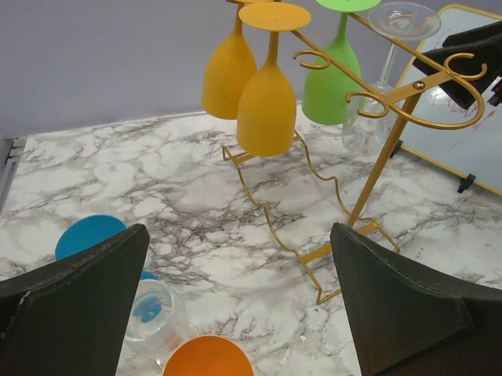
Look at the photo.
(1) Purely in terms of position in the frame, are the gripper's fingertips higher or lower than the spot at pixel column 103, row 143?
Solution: lower
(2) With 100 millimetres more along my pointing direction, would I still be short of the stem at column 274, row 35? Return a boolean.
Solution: true
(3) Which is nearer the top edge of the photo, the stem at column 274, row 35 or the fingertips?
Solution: the stem at column 274, row 35
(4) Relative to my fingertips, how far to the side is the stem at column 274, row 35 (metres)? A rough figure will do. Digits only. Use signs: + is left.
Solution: -0.03
